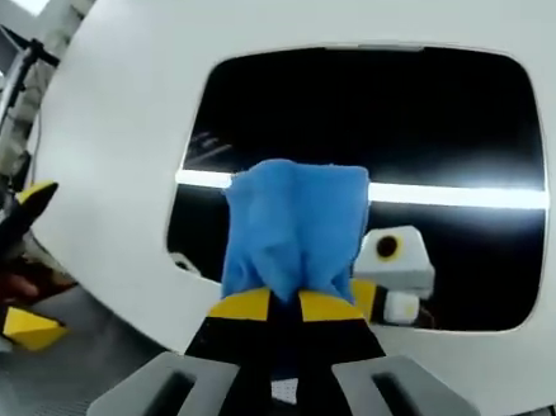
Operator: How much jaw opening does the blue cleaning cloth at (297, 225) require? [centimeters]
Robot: Approx. 5.9 cm.
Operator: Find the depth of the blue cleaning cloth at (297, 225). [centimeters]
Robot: Approx. 11.1 cm.
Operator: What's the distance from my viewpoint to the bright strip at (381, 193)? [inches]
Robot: Approx. 5.0 in.
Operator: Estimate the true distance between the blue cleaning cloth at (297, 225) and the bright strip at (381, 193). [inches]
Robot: Approx. 1.9 in.
